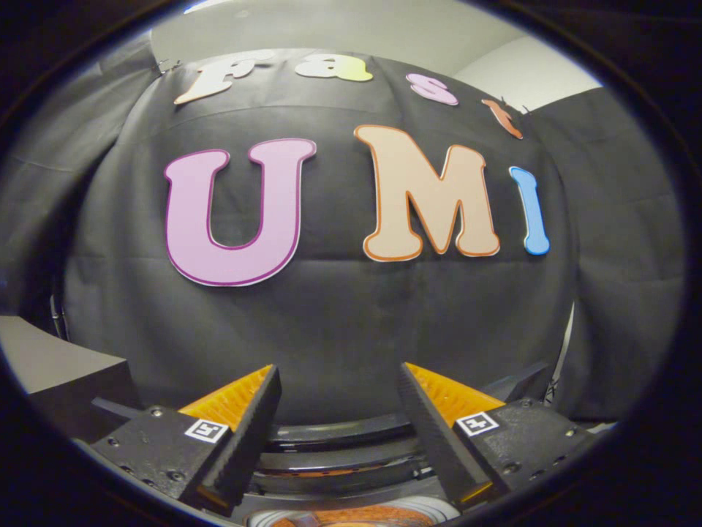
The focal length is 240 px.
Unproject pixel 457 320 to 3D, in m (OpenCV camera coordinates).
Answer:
(0.183, 0.111, 0.372)

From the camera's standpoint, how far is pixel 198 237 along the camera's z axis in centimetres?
30.6

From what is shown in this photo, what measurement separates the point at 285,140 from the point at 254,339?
36.6cm

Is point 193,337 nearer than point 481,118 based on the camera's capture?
Yes

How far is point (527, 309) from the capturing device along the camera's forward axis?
416 mm

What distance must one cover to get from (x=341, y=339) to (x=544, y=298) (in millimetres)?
498

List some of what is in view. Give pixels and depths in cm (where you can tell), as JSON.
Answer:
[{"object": "pale ceiling", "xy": [344, 29]}, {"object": "washer", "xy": [336, 440]}, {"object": "cloth wall", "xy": [336, 321], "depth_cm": 33.3}]

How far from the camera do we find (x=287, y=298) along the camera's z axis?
0.32 metres

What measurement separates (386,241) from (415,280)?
8.3 centimetres

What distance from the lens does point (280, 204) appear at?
331 mm

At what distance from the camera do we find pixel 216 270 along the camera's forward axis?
0.31 m

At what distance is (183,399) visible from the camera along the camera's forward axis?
0.26 metres

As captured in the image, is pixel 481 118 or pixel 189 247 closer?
pixel 189 247

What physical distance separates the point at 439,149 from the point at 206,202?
44.0cm

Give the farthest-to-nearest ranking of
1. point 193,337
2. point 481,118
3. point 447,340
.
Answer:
point 481,118
point 447,340
point 193,337

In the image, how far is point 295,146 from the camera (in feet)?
1.13

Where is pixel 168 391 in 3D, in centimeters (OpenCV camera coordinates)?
(-30.8, 24.5, 25.8)

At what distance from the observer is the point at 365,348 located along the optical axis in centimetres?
33.7
